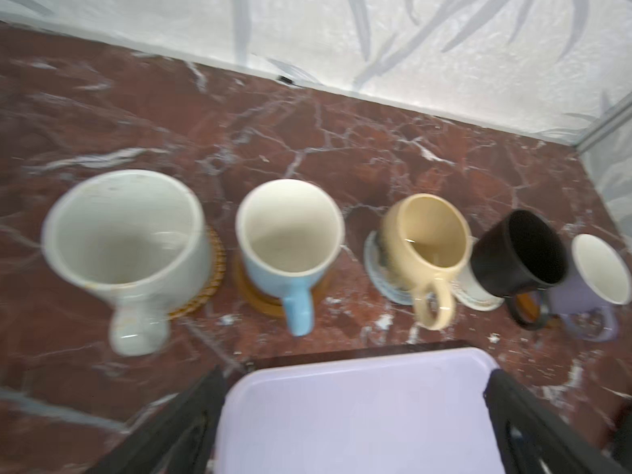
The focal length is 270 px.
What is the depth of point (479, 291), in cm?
35.8
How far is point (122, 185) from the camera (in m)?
0.21
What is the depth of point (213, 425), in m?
0.09
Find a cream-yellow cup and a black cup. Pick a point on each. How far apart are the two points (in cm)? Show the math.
Cream-yellow cup: at (424, 228), depth ≈ 34.5 cm
Black cup: at (531, 251), depth ≈ 35.2 cm
Gap across the image ≈ 14.4 cm
Depth gap = 35.2 - 34.5 = 0.7 cm
Straight-line distance = √(gap across the image² + depth gap²) = √(14.4² + 0.7²) = 14.4 cm
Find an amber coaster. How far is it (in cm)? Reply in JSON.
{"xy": [265, 303], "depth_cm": 28.5}
